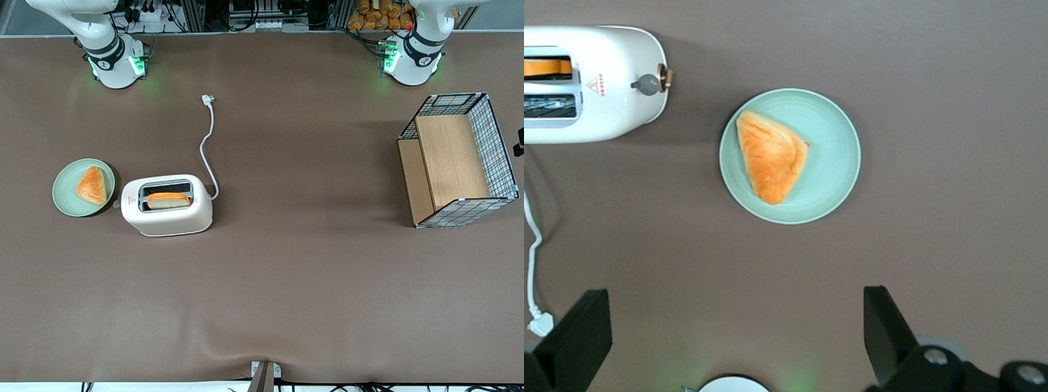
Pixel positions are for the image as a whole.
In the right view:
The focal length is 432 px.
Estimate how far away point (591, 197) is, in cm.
65.7
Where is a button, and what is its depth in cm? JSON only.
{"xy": [646, 84], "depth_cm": 48.1}
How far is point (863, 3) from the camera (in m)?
0.584
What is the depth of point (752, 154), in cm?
58.6
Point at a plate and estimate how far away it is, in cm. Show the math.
Location: (836, 186)
Edges: (718, 156), (861, 156)
Size in the image = 861 − 718 = 143 px
Real size ≈ 20.2 cm
Distance = focal length × real size ÷ size in the image = 432 × 20.2 ÷ 143 = 61.0 cm
